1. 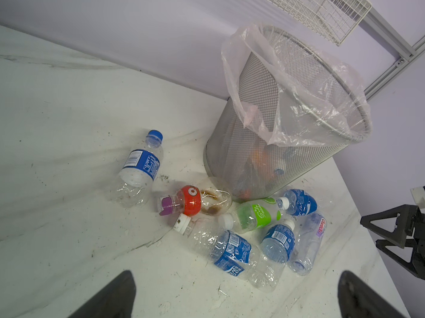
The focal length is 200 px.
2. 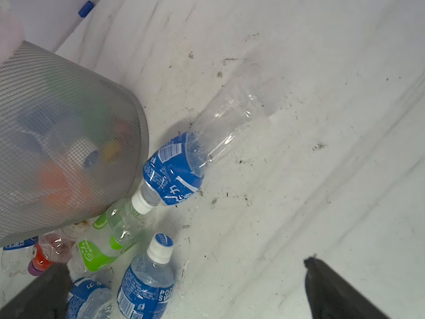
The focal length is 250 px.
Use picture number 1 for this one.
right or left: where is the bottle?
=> Right.
